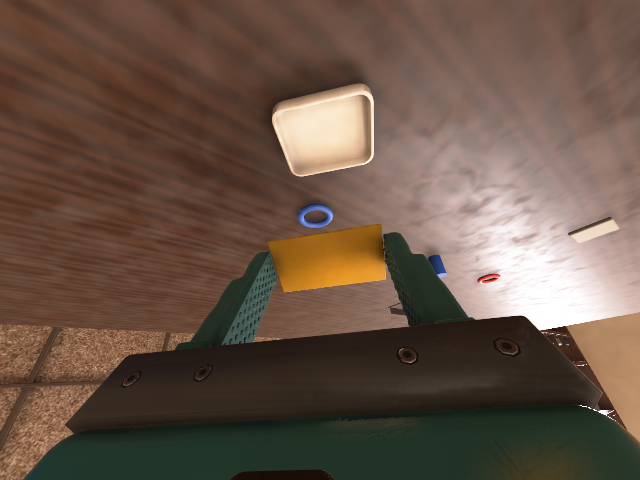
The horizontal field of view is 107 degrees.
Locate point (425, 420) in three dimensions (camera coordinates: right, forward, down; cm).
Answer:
(1.9, 4.2, 3.2)

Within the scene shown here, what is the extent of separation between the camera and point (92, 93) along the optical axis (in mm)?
167

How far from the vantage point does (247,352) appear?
0.210 feet

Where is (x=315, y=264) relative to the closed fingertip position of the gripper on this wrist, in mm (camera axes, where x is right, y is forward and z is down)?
(-8, 1, 5)

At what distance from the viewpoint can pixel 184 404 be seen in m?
0.054

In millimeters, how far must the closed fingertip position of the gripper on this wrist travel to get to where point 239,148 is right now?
132

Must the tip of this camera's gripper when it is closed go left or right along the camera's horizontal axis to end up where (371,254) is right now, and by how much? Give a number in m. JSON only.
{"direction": "right", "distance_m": 0.027}

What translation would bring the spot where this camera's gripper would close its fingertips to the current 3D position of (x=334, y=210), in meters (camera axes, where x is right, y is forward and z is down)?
(0.013, 0.141, -0.047)

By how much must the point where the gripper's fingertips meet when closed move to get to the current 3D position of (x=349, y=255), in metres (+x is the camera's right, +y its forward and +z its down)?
(0.014, -0.003, -0.001)

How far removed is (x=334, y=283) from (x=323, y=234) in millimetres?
37

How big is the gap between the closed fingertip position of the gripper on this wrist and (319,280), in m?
0.018

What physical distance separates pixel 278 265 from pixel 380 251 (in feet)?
0.214

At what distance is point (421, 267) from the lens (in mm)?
104

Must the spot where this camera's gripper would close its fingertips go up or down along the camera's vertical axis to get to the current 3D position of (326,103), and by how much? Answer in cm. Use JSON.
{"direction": "up", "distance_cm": 11.3}

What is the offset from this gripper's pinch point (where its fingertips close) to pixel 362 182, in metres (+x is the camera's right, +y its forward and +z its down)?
(0.041, 0.104, -0.072)

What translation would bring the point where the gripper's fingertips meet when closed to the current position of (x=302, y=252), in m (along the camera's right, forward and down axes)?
(-0.016, -0.002, -0.003)

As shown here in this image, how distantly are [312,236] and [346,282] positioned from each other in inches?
1.57

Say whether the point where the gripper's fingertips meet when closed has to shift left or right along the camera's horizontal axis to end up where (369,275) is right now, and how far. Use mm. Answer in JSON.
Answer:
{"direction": "right", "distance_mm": 27}

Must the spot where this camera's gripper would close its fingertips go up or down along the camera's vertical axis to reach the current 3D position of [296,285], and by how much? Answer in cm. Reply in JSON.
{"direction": "down", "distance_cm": 2.0}

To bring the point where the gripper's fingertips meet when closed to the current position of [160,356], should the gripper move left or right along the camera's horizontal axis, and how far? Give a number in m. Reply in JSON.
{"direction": "left", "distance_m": 0.051}
